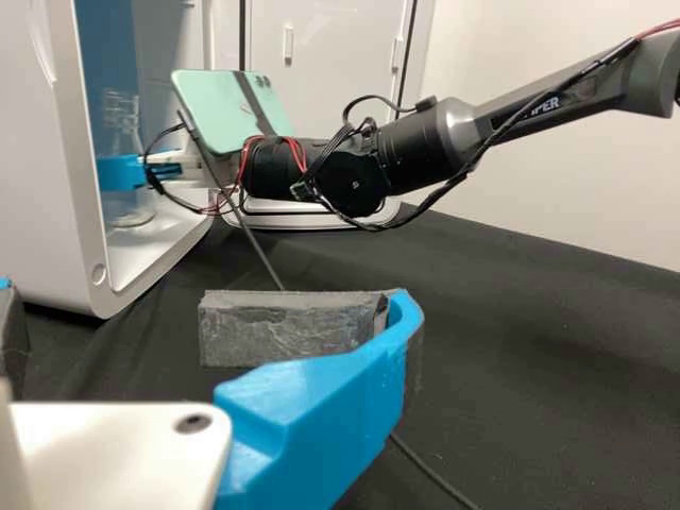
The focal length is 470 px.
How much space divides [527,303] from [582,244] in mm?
248

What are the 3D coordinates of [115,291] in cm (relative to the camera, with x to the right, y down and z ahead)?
(-20.9, 3.3, 45.1)

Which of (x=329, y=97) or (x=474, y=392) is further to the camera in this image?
(x=329, y=97)

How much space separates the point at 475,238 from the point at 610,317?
0.218 meters

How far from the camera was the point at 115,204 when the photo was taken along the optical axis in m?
0.566

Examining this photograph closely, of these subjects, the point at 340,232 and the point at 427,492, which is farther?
the point at 340,232

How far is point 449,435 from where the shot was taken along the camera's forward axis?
1.238ft

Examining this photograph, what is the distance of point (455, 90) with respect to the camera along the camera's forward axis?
2.389 feet

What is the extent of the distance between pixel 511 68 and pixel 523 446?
0.535m

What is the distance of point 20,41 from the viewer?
0.326m

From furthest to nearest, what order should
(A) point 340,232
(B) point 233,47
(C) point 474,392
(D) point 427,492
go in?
(A) point 340,232, (B) point 233,47, (C) point 474,392, (D) point 427,492

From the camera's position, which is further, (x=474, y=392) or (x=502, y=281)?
(x=502, y=281)

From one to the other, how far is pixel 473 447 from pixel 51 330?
37.8 cm

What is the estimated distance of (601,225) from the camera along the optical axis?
2.386ft

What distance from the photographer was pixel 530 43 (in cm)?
67.0

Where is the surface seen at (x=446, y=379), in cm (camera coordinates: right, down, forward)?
(9.9, 11.2, 43.3)

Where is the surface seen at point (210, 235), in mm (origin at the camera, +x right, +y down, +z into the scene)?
(-170, -29, 639)

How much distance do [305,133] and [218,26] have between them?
16.0 centimetres

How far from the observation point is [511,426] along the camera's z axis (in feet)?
1.290

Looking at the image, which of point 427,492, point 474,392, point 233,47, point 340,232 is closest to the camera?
point 427,492

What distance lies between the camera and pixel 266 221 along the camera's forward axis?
2.187 feet

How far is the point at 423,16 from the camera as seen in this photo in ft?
1.967

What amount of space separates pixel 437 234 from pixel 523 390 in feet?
1.075
